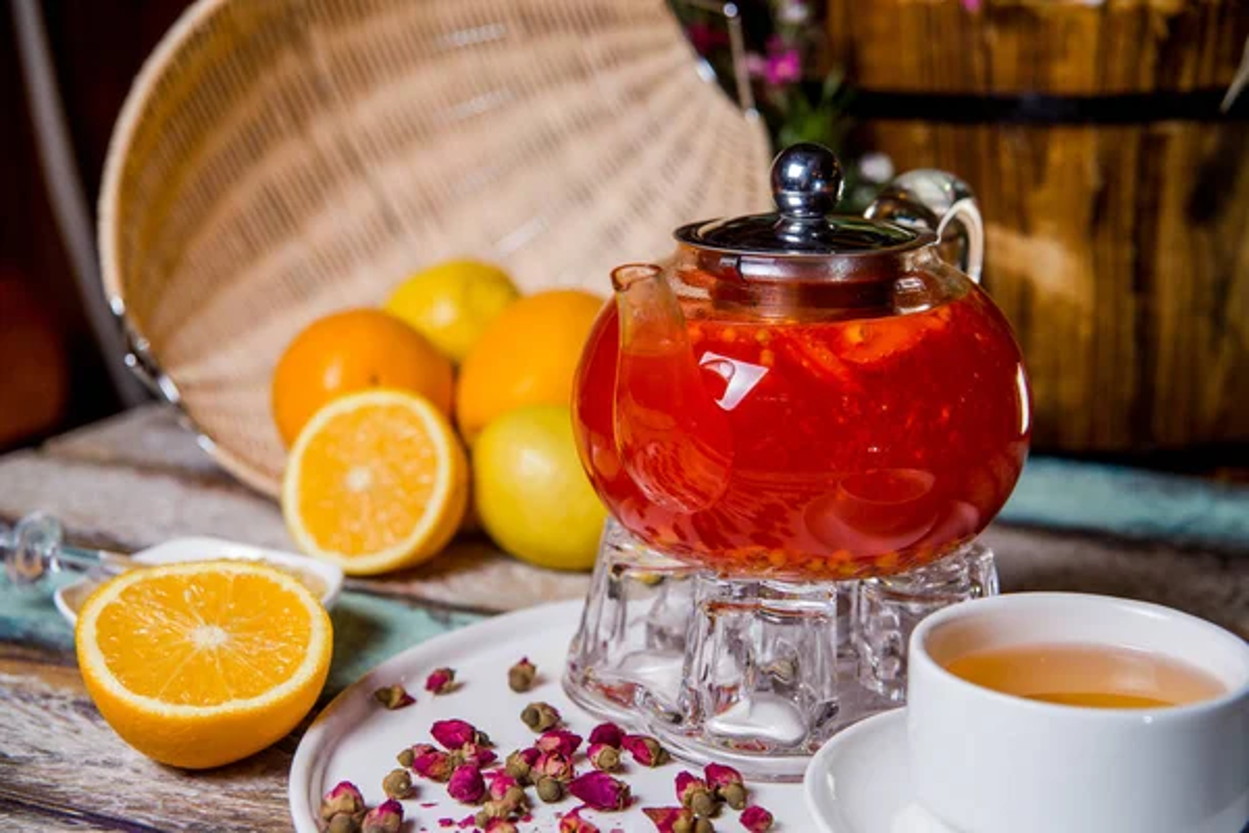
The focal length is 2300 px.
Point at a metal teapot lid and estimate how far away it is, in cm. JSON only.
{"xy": [802, 217], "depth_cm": 66.3}
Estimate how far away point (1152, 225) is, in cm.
90.0
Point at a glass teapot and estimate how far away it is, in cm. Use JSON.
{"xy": [808, 386], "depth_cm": 64.4}
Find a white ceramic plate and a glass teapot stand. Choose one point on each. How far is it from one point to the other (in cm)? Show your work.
White ceramic plate: at (211, 552), depth ≈ 83.1 cm
Glass teapot stand: at (752, 650), depth ≈ 67.6 cm
Offset in the image plane ≈ 18.8 cm
Depth offset = 83.1 − 67.6 = 15.5 cm
Straight-line distance = √(offset in the image plane² + depth offset²) = √(18.8² + 15.5²) = 24.4 cm
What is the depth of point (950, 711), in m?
0.59
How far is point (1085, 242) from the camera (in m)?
0.91
